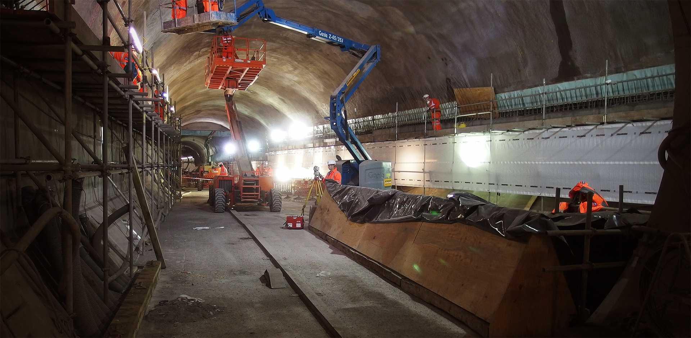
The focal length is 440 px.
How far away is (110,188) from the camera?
32.2ft

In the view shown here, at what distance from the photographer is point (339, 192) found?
33.9ft

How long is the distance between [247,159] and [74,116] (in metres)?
11.1

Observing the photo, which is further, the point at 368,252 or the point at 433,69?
the point at 433,69

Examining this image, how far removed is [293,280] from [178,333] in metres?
2.12

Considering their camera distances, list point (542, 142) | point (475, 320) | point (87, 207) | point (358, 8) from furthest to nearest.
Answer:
point (358, 8)
point (542, 142)
point (87, 207)
point (475, 320)

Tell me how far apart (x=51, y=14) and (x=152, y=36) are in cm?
953

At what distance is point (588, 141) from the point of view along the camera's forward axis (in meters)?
10.4

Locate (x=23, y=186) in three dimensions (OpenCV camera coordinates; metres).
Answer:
(-3.69, 0.20, 5.02)

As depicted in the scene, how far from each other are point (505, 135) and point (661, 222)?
800 cm

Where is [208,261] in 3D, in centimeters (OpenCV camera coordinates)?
(-249, 168, 799)

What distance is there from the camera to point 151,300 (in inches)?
222

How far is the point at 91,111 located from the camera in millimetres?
8367

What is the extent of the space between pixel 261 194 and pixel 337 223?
797 centimetres

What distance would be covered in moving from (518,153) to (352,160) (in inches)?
220

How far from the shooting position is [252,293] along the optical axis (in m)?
6.06

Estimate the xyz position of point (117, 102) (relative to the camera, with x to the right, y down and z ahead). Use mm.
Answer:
(-4086, -1186, 7855)

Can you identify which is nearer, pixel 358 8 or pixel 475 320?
pixel 475 320

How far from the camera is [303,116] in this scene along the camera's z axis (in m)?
27.5

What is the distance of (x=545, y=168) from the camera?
1129 centimetres

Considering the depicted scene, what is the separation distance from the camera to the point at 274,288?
634cm

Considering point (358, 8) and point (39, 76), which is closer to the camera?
point (39, 76)

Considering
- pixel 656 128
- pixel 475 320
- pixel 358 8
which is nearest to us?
pixel 475 320
